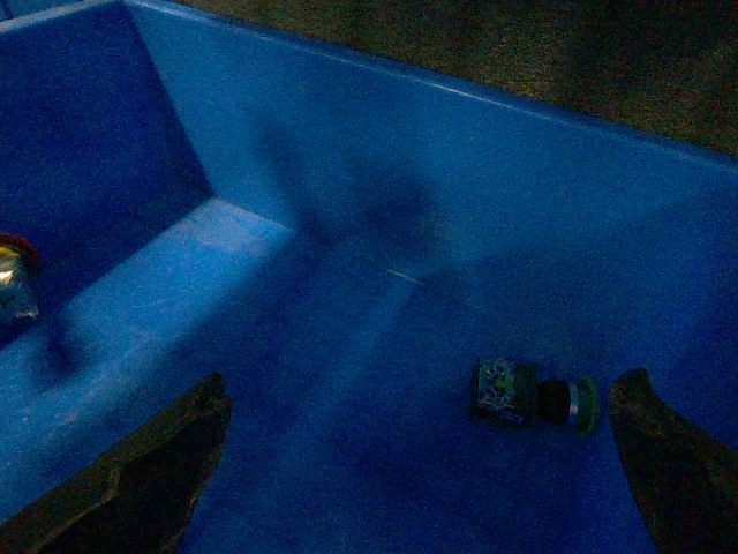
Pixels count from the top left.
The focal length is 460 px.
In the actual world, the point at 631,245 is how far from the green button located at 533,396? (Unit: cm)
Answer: approx 10.9 cm
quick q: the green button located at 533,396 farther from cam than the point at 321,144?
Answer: No
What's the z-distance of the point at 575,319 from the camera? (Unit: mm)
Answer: 327 mm from the camera.
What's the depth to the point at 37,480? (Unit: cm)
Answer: 27.3 cm or so.
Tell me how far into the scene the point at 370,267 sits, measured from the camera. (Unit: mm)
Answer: 396 mm or so.
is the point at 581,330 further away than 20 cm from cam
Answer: Yes
